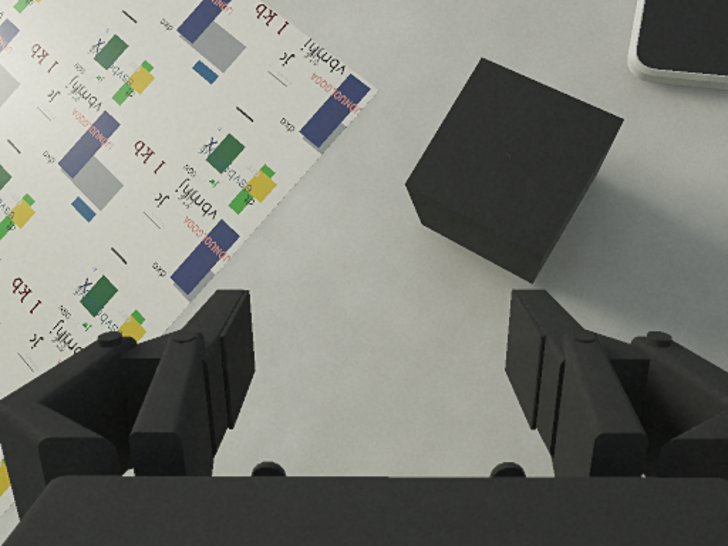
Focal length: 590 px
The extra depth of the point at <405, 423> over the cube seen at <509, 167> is 4.1 cm.
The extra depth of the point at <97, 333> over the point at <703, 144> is 3.9 cm.
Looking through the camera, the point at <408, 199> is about 24.7 cm away.
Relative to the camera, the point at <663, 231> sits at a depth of 22.4 cm.
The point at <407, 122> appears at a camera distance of 25.4 cm.
